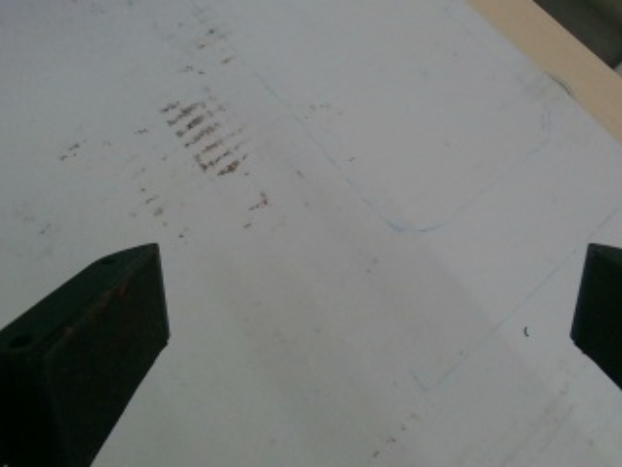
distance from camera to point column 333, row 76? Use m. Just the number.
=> 0.328
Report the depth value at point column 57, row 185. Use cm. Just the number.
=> 27.6
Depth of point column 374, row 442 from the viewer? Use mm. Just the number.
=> 235
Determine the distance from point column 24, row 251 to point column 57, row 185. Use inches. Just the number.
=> 1.8
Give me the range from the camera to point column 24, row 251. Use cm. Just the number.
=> 25.9
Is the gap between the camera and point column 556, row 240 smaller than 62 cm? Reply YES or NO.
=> YES
